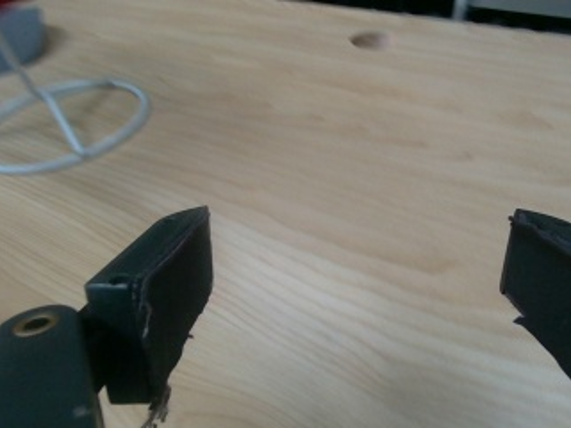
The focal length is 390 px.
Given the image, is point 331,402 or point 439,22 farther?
point 439,22

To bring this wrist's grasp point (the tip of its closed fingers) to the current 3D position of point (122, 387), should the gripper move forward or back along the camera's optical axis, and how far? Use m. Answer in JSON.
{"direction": "back", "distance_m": 0.040}

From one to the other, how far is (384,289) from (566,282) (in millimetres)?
124

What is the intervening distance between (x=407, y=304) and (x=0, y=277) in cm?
22.1

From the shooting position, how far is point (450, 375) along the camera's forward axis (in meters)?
0.159

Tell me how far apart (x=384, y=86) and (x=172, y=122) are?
0.608 feet

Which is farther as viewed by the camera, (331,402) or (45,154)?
(45,154)

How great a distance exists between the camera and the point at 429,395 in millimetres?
155

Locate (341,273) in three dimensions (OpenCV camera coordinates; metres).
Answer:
(0.030, 0.031, 0.203)

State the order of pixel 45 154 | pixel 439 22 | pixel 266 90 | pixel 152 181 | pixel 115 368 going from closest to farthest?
pixel 115 368 < pixel 152 181 < pixel 45 154 < pixel 266 90 < pixel 439 22

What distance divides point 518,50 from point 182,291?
0.421m

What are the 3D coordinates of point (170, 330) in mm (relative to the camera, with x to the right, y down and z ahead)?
(-22, 23, 77)

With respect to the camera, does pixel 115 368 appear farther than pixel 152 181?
No

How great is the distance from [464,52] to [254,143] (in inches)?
9.62

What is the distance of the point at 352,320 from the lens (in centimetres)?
18.3

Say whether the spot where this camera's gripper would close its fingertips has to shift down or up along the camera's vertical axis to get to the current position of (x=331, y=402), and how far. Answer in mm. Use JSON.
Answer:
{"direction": "down", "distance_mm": 71}

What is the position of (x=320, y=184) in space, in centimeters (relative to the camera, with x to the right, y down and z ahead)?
(2.3, -1.9, 25.5)

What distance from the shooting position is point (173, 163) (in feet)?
0.945

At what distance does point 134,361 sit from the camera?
0.227ft

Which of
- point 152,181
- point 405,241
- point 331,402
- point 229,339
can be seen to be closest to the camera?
point 331,402

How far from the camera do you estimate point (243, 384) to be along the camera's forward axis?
168 mm

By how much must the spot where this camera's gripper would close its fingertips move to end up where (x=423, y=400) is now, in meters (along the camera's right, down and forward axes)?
(0.038, 0.070, 0.042)

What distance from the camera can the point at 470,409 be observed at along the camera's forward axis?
0.149m

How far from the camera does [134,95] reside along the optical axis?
1.205 ft

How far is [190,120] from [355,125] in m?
0.137

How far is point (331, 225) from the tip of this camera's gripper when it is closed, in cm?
11.7

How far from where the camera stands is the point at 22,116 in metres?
0.359
